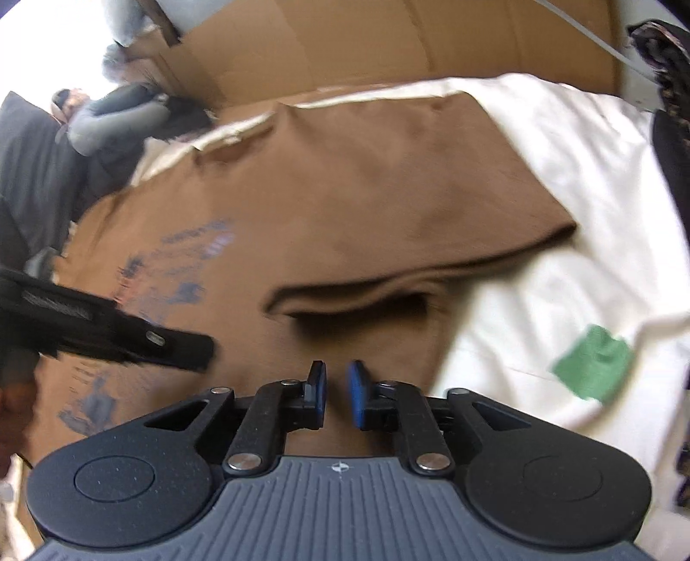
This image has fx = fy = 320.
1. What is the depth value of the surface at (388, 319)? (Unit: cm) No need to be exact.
17
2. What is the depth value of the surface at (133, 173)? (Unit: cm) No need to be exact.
51
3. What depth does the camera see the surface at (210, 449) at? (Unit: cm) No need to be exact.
6
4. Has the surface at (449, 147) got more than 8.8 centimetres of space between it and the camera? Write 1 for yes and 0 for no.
1
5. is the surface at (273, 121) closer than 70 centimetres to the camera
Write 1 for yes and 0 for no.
1
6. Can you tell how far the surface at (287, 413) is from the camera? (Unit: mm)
86
